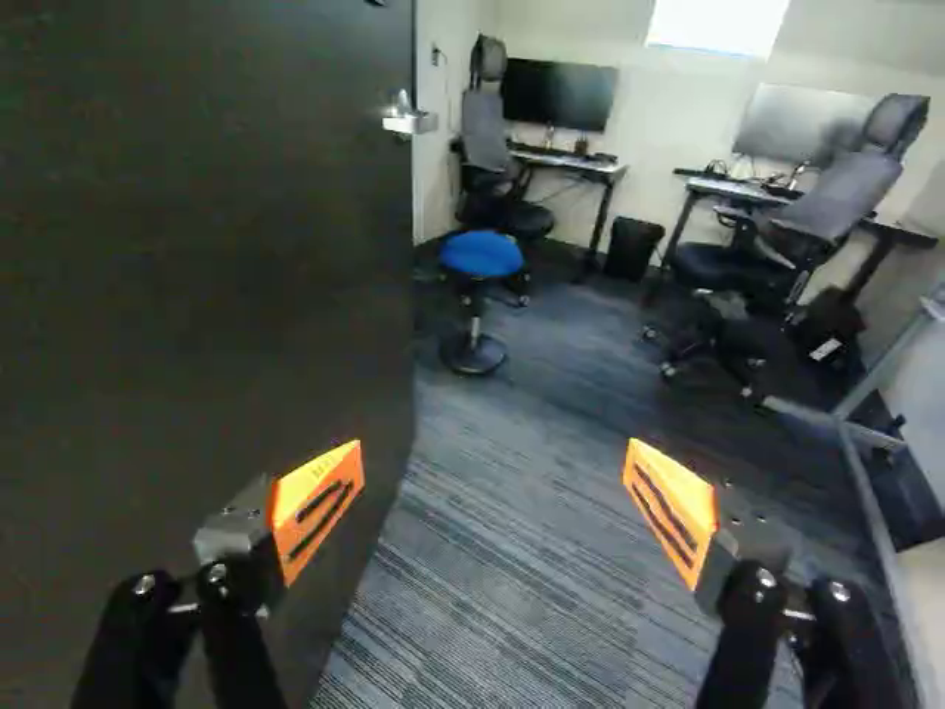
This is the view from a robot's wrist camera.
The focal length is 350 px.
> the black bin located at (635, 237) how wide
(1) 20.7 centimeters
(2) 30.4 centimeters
2
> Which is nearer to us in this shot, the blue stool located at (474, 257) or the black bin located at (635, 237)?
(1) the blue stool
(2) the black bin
1
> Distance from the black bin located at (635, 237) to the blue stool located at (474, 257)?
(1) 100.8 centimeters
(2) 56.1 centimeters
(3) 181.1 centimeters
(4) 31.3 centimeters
3
